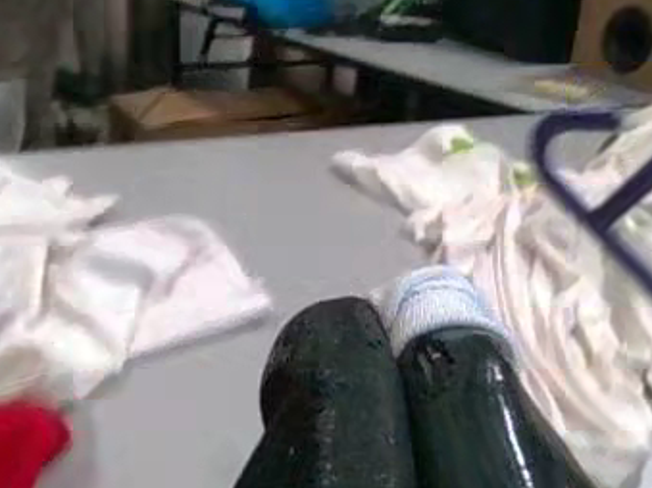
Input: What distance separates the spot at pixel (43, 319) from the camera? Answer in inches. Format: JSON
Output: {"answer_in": 17}
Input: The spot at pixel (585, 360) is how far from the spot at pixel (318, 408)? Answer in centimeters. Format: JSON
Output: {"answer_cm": 43}
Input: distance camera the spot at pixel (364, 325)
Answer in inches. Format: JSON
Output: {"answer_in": 3}
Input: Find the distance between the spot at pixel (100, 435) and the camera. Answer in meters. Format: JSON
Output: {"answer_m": 0.38}
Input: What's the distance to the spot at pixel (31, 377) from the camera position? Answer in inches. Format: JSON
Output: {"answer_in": 14}
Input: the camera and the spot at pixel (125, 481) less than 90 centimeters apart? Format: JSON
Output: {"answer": true}
